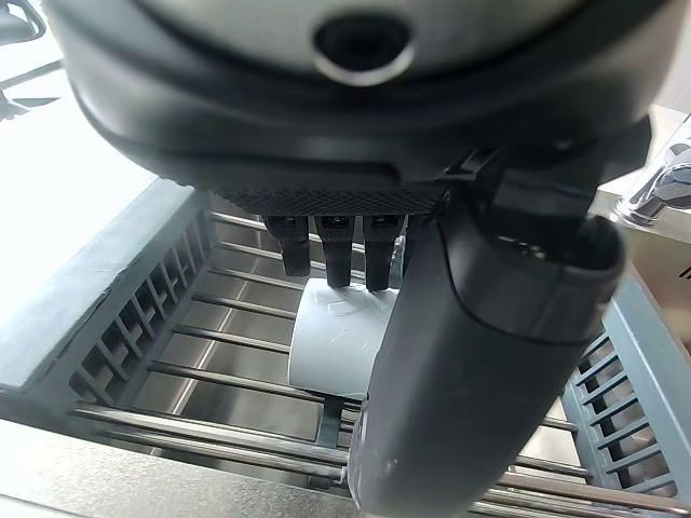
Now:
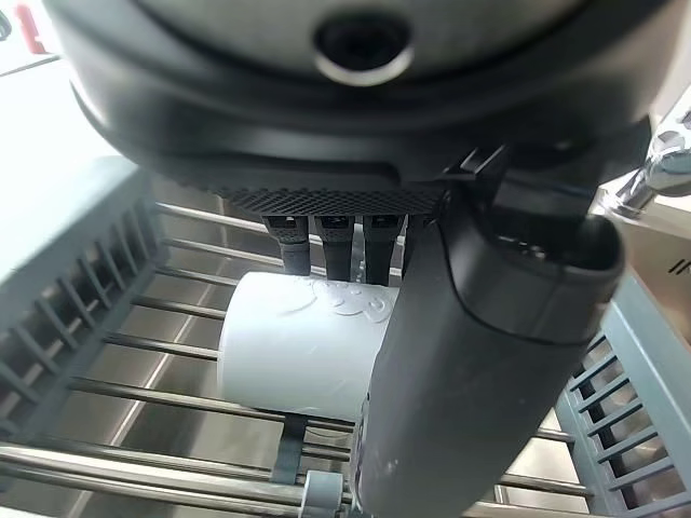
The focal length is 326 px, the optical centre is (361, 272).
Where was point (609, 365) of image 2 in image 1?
[612, 363]
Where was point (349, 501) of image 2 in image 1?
hidden
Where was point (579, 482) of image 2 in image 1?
[580, 465]
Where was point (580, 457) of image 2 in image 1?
[582, 444]
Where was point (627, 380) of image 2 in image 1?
[626, 377]
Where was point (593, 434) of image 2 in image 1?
[595, 424]
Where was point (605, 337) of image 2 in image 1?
[608, 337]
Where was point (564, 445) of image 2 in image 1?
[568, 433]
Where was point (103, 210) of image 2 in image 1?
[175, 221]
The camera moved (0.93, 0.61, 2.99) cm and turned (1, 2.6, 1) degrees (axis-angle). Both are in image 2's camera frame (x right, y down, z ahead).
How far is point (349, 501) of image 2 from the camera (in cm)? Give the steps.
Match in image 1: hidden, so can't triangulate
Estimated depth ≈ 11.7 cm
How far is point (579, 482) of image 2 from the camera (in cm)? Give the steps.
Match in image 1: (580, 465)
Lens distortion: small
With the camera's turn undone = (580, 465) rotated by (-1, -2.6, -1) degrees = (565, 463)
Parallax in y = 463 − 482 = -19 px
Pixels from centre = 463 − 272 = 191 px
Depth = (focal length × move down − pixels from centre × move ahead) / parallax = (326 × 0.61 − 191 × 2.99) / (-19) = (198.86 − 571.09) / (-19) = -372.23 / (-19) = 19.6 cm
